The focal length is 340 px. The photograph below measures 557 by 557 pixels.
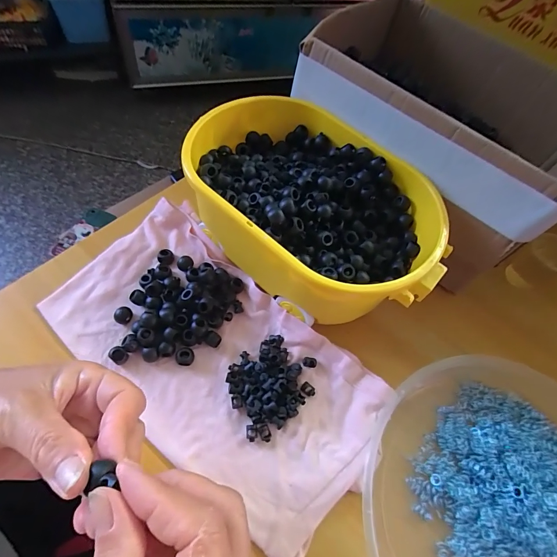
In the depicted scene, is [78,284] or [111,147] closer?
[78,284]

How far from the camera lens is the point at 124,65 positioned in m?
1.273

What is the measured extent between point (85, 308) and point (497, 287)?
0.413 metres

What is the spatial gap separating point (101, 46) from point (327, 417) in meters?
1.554

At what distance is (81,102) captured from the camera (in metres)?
1.255

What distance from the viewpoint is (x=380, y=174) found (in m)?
0.321

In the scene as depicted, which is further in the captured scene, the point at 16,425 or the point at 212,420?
the point at 212,420

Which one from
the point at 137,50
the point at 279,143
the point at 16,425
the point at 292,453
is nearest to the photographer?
the point at 16,425

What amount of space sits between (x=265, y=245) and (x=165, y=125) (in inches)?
50.95

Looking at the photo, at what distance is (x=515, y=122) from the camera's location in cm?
45.6

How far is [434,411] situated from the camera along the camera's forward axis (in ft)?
0.991

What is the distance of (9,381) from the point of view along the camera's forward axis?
183 mm

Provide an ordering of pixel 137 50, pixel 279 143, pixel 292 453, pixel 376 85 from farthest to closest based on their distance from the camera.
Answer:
pixel 137 50 → pixel 279 143 → pixel 376 85 → pixel 292 453

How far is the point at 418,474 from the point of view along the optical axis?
0.908 feet

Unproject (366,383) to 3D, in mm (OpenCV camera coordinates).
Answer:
(77, 92, 301)

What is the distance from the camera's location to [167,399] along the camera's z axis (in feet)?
0.916

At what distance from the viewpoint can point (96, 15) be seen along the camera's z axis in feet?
3.880

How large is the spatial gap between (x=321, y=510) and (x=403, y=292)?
0.171 metres

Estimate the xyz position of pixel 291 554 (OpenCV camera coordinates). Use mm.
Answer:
(9, 193, 240)

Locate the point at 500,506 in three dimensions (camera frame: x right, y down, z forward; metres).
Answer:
(0.168, 0.172, 0.263)

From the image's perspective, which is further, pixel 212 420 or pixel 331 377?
pixel 331 377

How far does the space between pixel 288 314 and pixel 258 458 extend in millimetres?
120

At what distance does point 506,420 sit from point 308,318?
189mm
